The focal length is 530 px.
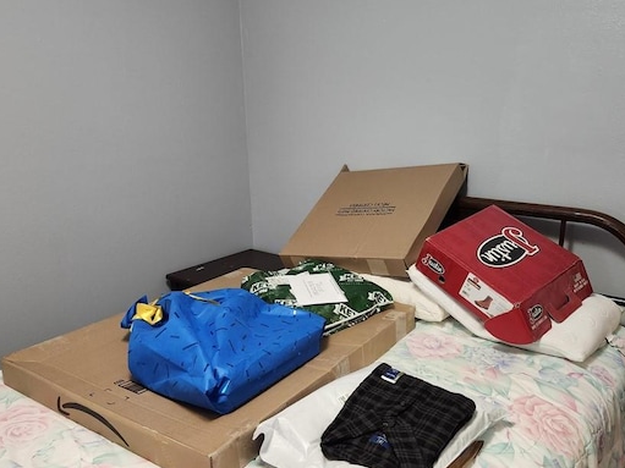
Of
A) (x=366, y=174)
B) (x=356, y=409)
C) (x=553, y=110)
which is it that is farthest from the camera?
(x=366, y=174)

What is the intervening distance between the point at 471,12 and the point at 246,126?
1.14 m

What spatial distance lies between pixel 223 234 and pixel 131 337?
1.29 meters

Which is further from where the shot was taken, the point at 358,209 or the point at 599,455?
the point at 358,209

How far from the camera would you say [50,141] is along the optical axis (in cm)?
181

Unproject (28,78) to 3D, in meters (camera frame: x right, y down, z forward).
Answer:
(-0.92, -0.51, 1.75)

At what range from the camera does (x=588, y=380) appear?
1247 millimetres

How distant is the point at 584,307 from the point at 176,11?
184 centimetres

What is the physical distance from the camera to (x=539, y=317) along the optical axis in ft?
4.44

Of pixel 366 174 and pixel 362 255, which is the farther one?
pixel 366 174

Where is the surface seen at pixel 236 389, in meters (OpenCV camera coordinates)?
(-0.15, 0.32, 1.06)

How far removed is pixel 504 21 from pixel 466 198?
58 centimetres

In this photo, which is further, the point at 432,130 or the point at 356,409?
the point at 432,130

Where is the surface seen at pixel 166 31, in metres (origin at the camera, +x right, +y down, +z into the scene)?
(-0.58, -0.80, 2.12)

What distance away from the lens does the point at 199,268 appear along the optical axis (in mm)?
2339

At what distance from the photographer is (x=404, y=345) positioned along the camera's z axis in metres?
1.46

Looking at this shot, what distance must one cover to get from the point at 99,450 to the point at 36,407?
0.27 meters

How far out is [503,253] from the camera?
1476 millimetres

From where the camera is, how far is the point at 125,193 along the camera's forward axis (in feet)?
6.74

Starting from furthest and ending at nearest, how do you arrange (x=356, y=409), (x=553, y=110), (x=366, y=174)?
(x=366, y=174)
(x=553, y=110)
(x=356, y=409)

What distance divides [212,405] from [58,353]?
0.55 metres

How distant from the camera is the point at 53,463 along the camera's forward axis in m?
1.02

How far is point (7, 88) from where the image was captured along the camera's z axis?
170 centimetres
